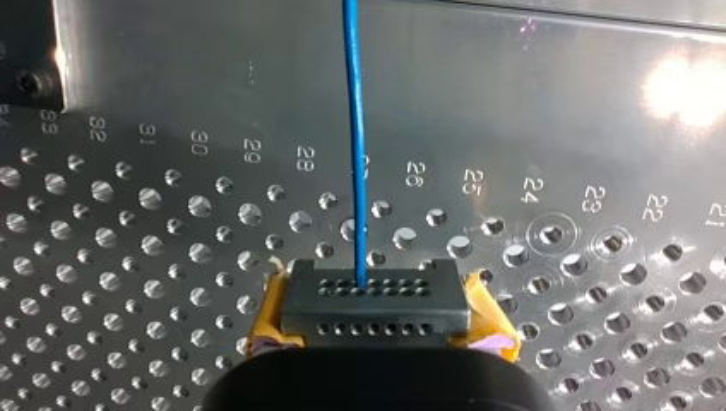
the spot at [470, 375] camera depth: 75 millimetres
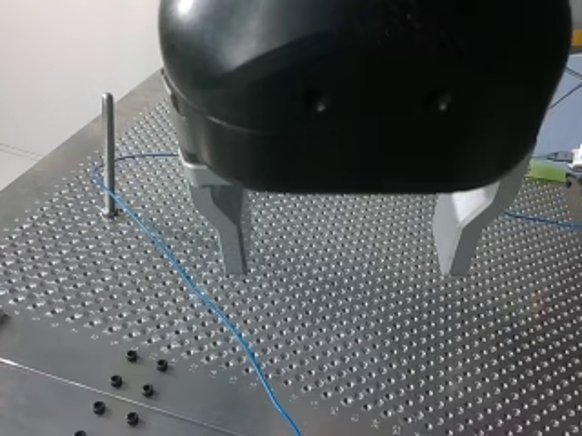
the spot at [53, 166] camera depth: 748 millimetres
